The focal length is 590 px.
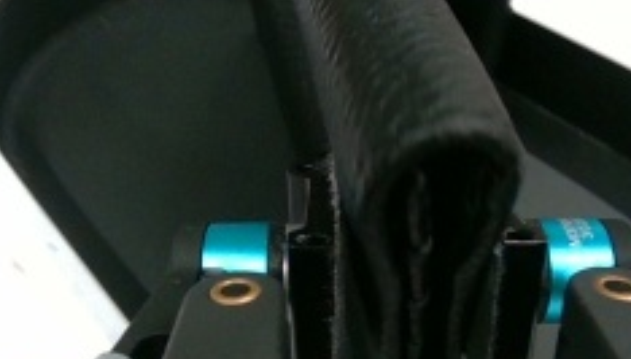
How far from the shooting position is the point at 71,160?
0.673 feet

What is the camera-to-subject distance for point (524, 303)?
84mm

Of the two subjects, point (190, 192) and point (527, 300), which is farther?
point (190, 192)

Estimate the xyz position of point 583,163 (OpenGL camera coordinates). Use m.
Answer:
(0.088, 0.005, -0.189)

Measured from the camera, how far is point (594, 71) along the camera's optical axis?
0.597 ft

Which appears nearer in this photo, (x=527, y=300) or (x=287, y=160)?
(x=527, y=300)

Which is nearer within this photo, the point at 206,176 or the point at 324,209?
the point at 324,209

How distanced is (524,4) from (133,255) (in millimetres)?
214

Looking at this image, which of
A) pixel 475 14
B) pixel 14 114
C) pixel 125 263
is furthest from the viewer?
pixel 14 114

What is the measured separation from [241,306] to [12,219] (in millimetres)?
144

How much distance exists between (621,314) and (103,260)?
147mm

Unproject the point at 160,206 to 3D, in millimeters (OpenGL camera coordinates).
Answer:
(-49, -9, -189)

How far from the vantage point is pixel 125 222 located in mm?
185

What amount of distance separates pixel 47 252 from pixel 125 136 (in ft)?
0.170

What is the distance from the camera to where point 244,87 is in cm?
22.8

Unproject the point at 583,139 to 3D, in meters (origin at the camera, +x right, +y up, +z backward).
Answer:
(0.090, 0.013, -0.194)

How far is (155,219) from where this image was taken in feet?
0.605

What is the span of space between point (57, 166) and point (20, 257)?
39 millimetres

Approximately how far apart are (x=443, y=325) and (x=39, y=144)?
173mm

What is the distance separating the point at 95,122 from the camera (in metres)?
0.218

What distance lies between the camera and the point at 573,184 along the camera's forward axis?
0.185 metres

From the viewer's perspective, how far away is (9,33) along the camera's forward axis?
0.741 ft

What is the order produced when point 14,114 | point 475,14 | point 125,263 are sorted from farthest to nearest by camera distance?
point 14,114 → point 475,14 → point 125,263
